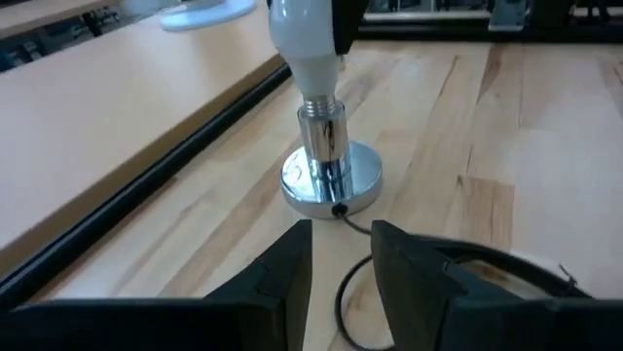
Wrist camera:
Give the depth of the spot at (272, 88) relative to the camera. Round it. roughly 49 cm
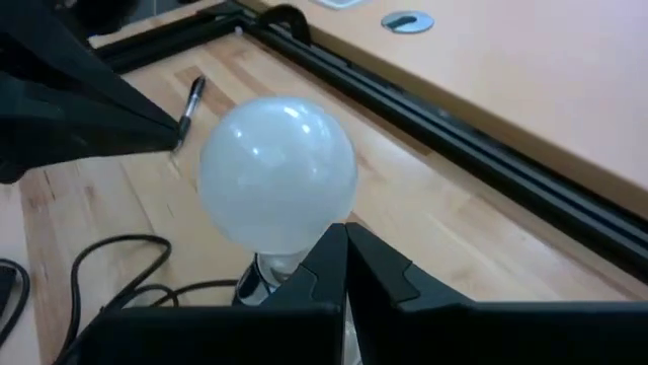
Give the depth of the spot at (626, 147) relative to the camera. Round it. roughly 28 cm
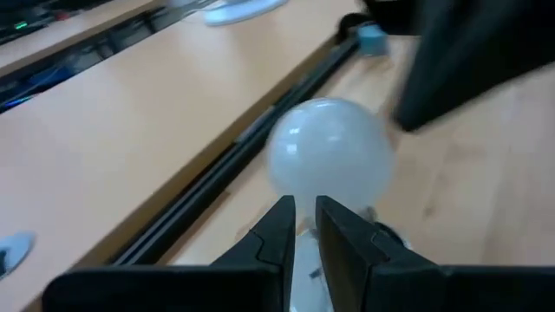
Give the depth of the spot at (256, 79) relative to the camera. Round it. roughly 50 cm
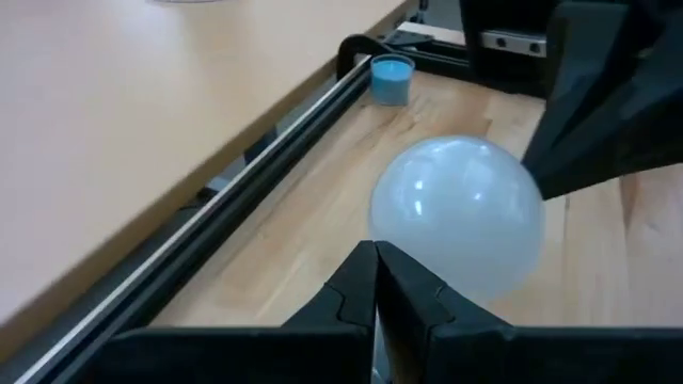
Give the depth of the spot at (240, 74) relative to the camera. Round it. roughly 46 cm
